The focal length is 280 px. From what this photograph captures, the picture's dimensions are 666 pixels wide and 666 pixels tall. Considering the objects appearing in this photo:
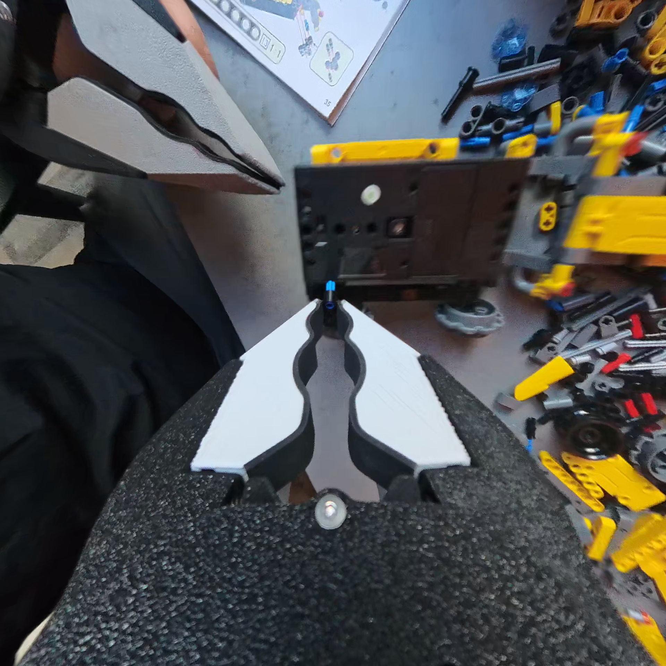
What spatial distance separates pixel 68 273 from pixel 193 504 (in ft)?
1.414

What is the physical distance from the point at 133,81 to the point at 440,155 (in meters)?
0.141

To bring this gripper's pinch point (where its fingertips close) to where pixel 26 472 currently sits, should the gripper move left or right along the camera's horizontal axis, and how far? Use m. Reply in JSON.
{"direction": "left", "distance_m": 0.255}

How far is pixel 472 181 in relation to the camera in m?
0.124

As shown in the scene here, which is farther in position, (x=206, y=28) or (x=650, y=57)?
(x=206, y=28)

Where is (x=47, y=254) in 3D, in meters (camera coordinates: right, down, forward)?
(-1.341, -0.369, 1.312)

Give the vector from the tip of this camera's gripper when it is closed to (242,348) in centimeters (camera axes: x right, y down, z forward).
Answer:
(-13.1, 3.6, 25.2)

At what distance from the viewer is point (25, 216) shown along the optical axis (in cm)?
127.8

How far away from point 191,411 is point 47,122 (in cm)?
15.0

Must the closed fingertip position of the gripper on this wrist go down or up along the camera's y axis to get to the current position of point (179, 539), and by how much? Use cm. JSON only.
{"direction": "down", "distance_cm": 4.9}

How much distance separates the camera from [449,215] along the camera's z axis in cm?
13.1

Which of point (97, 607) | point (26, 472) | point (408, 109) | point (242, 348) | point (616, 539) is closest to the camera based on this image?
point (97, 607)

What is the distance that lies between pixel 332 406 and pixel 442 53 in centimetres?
25.5

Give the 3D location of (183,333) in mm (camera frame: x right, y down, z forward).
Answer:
(-204, 0, 380)

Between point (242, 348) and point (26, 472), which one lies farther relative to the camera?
point (242, 348)

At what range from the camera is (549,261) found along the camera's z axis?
15.7 cm

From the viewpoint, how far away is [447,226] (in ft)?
0.437

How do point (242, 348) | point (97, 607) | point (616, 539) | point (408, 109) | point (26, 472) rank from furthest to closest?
point (242, 348), point (26, 472), point (616, 539), point (408, 109), point (97, 607)

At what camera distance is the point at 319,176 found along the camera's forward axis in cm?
12.6

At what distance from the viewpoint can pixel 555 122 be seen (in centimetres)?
14.8

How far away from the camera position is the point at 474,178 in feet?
0.405

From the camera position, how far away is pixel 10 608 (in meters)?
0.223

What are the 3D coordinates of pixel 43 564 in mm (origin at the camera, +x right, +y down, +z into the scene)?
(-250, 200, 241)

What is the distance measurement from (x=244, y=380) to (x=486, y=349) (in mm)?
181

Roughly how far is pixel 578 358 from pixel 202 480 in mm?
226

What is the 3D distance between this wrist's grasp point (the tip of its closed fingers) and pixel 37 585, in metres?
0.352
